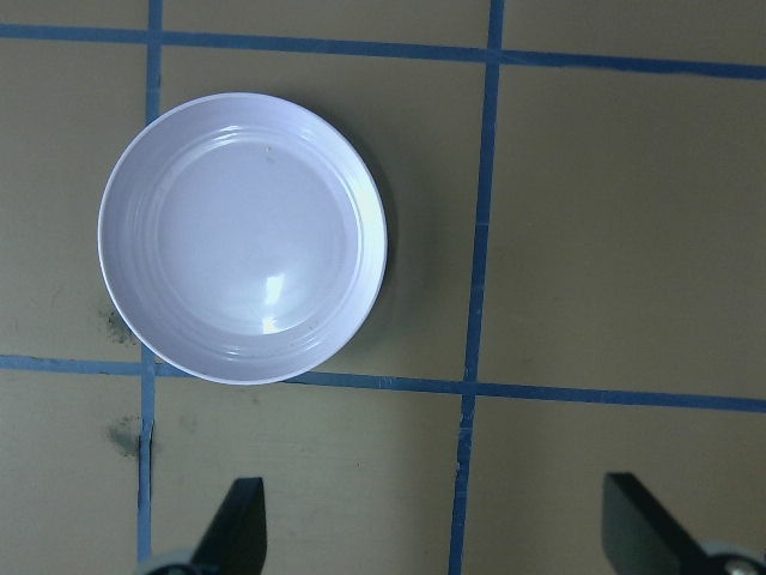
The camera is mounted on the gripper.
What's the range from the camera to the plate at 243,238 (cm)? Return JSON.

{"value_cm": 40.6}

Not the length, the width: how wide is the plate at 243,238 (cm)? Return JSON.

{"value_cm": 20.2}

